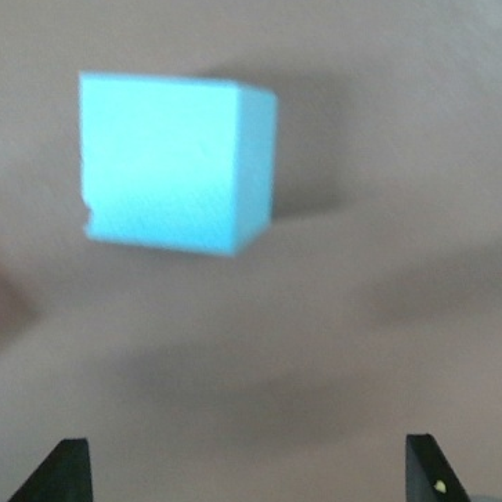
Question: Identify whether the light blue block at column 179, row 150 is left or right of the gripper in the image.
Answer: Left.

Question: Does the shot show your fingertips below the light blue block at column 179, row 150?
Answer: Yes.

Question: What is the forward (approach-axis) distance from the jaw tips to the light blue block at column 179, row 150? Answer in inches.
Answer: 0.8 inches.

